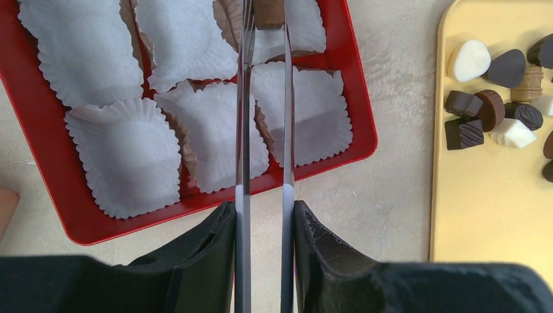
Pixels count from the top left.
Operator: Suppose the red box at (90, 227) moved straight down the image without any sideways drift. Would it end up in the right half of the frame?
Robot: no
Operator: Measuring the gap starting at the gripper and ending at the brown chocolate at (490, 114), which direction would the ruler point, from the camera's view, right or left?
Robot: right
